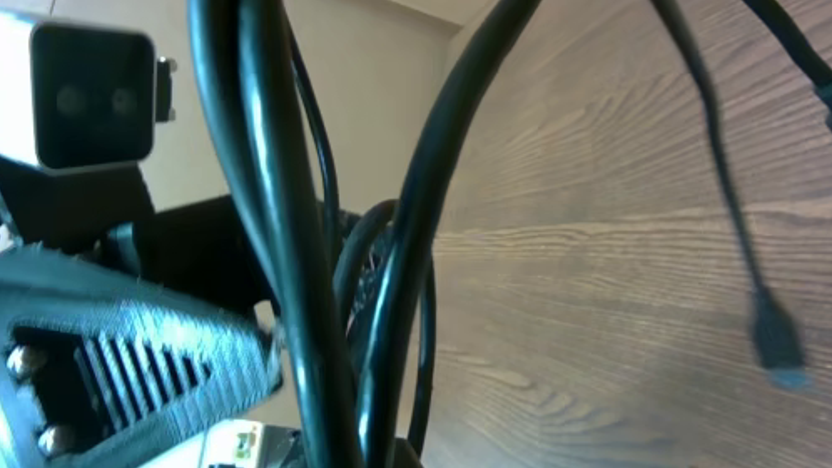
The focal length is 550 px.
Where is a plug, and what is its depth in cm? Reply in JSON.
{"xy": [776, 340], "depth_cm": 31.7}
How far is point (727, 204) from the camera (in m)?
0.37
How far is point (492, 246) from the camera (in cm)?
68.7
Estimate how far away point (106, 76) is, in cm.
16.4
